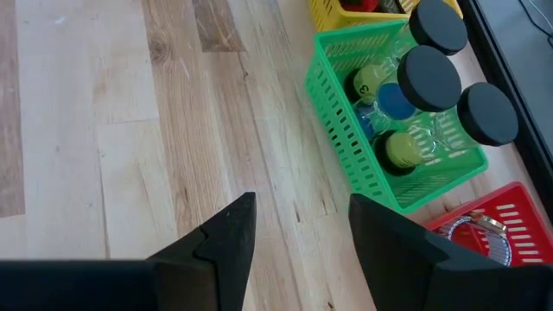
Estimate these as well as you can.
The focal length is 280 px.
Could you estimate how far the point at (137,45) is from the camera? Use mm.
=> around 232 mm
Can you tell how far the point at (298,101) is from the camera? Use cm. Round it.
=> around 27 cm
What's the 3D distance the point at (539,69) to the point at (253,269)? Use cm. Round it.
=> around 270 cm
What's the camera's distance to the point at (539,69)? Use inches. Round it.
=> around 78 in
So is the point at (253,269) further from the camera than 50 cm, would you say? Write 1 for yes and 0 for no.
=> 0
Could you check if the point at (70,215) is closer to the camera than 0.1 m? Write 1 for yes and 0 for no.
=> 0
